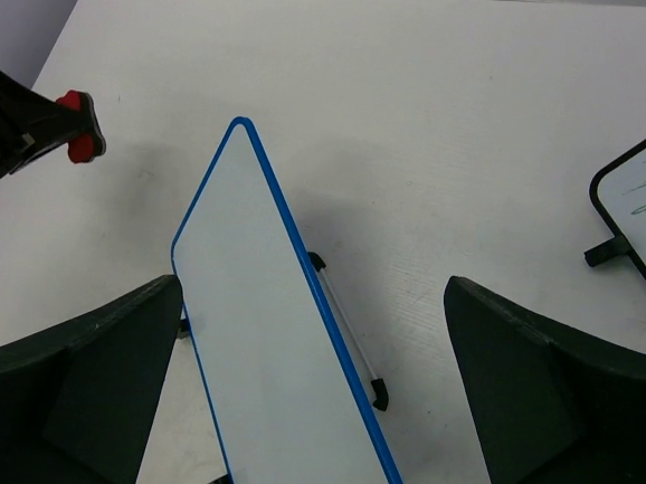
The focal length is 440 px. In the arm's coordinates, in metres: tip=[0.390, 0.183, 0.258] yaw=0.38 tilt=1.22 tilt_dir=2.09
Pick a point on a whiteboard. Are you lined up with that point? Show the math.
Whiteboard: at (294, 417)
Where the gripper would land if lowered straight down: (415, 335)
Offset right in the image ≈ -0.068 m
Offset up in the image ≈ -0.059 m
Image right, in the arm's axes = (cos(yaw), sin(yaw)) = (cos(0.38), sin(0.38)) = (0.929, 0.371)
Image up, in the arm's axes = (-sin(yaw), cos(yaw)) = (-0.371, 0.929)
Move = offset right · image right + offset up · image up = -0.068 · (0.929, 0.371) + (-0.059) · (-0.371, 0.929) = (-0.041, -0.080) m
Goal = tip + move = (0.390, 0.183) + (-0.041, -0.080) = (0.349, 0.103) m
Distance to move = √((-0.041)² + (-0.080)²) = 0.090 m
Lined up (within 0.02 m)? 0.090 ≥ 0.02, so no
